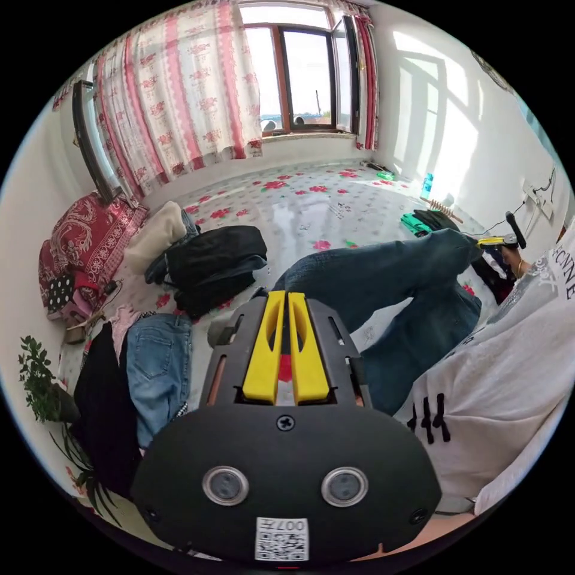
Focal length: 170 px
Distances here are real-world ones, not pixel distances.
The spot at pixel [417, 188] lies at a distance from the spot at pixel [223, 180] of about 1.880 m.
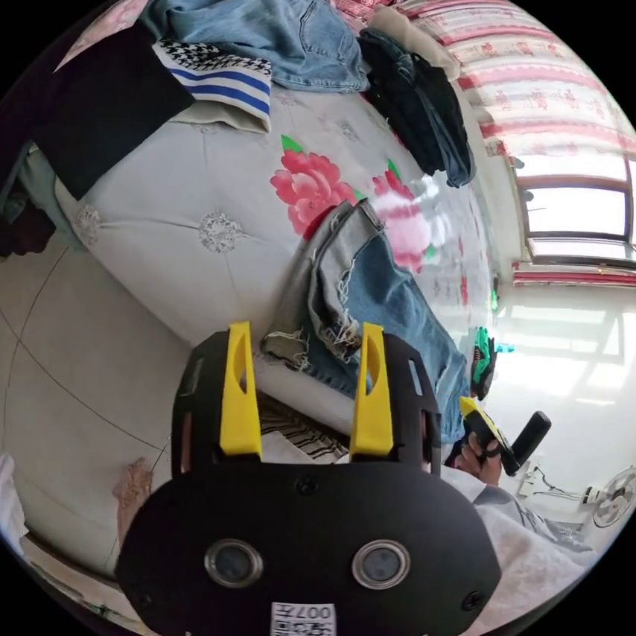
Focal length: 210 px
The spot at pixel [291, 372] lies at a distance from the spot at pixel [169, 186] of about 0.197 m.
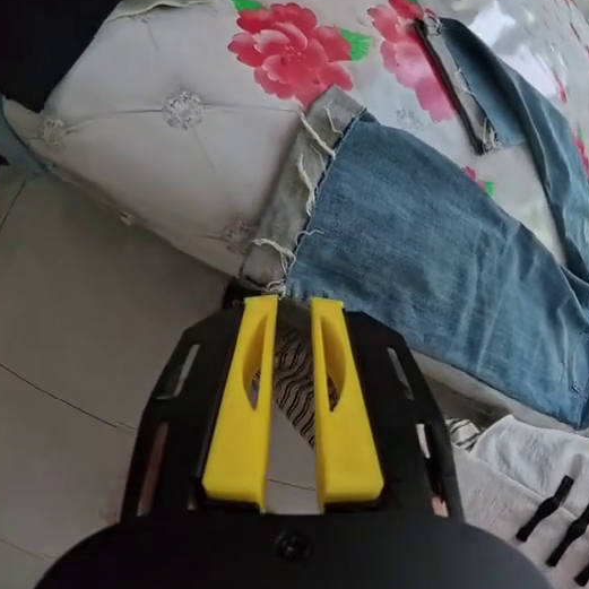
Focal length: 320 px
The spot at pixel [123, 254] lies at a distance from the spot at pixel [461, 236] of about 0.964 m.
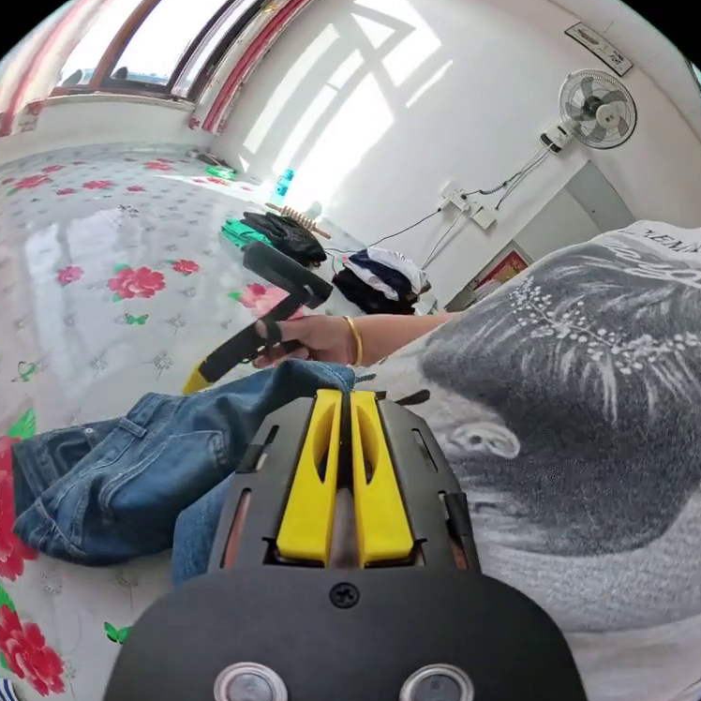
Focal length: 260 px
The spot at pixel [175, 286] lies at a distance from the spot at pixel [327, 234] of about 0.999 m.
